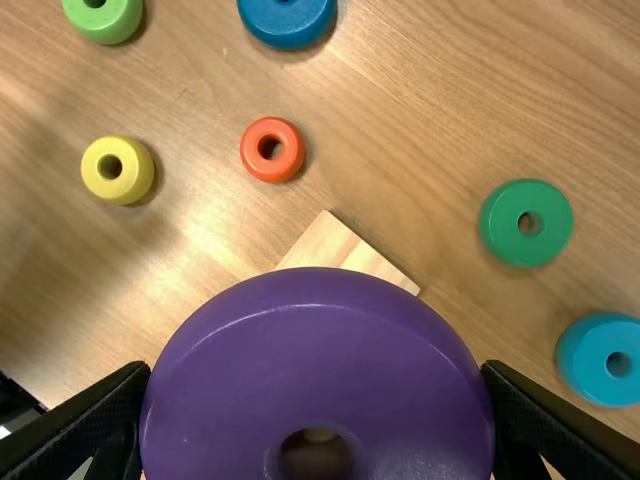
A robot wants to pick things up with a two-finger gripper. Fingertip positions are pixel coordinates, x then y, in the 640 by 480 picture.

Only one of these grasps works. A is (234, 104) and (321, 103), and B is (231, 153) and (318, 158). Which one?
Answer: B

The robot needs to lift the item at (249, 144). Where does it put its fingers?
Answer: [[240, 184], [309, 120]]

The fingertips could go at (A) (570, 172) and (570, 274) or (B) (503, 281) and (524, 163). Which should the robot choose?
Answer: B

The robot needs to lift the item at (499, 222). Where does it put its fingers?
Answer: [[517, 281], [519, 164]]

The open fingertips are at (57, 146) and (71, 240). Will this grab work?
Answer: No

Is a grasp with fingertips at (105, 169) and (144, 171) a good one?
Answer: No

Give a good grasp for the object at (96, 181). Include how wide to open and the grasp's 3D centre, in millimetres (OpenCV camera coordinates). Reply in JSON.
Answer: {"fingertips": [[115, 218], [134, 125]], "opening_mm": 69, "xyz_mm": [-136, -50, 278]}

